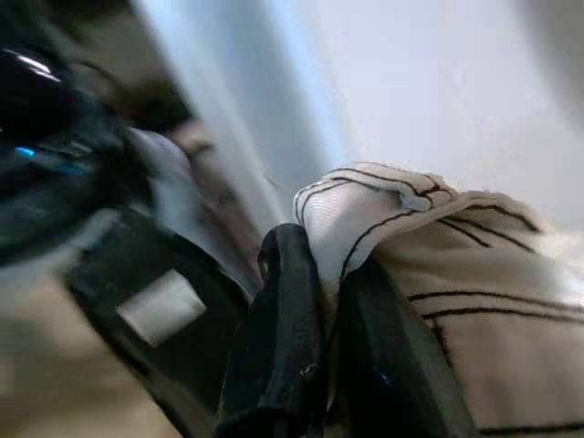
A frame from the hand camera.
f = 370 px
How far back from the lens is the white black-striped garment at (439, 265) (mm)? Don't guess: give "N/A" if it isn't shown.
87
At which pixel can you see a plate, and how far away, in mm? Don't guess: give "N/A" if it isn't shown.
N/A
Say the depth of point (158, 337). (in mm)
353
